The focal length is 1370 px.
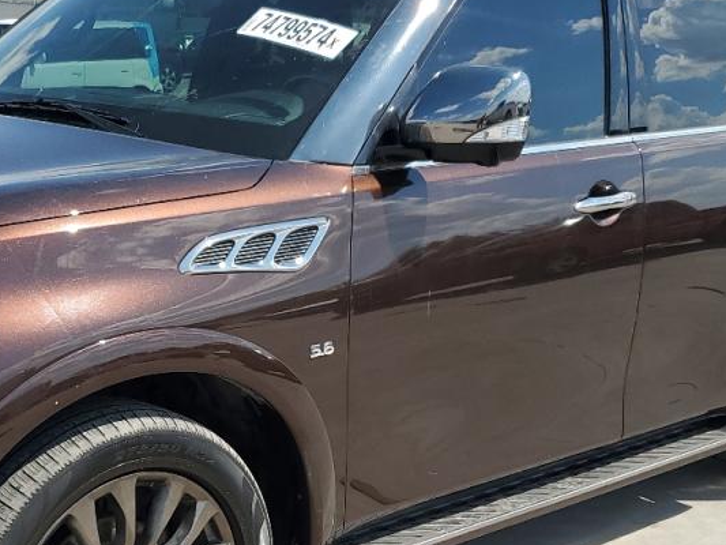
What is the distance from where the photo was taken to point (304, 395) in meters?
3.36

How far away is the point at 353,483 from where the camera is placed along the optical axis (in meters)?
3.58

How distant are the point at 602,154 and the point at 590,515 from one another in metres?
1.71

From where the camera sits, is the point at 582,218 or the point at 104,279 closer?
the point at 104,279

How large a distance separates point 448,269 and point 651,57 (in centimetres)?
122

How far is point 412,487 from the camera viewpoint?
3773mm

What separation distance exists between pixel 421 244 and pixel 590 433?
1079 mm

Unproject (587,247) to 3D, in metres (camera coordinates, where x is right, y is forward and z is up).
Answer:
(0.65, 4.14, 0.07)

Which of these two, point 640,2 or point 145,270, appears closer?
point 145,270

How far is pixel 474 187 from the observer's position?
12.4 ft

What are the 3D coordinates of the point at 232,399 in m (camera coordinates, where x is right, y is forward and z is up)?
(-0.32, 3.36, -0.31)

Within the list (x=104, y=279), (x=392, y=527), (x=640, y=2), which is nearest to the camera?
(x=104, y=279)

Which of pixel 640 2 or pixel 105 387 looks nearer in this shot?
pixel 105 387

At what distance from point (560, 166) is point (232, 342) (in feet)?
4.38

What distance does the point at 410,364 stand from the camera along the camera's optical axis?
365 cm

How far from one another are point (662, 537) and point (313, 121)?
2.42m

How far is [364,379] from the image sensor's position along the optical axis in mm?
3528

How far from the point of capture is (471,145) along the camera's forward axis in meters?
3.59

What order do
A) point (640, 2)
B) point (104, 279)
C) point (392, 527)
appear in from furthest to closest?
point (640, 2), point (392, 527), point (104, 279)

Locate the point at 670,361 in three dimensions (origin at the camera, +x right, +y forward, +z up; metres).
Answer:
(1.00, 4.61, -0.30)

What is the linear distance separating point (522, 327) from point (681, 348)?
909mm

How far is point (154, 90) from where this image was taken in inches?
151

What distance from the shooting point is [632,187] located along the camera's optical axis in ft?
14.1
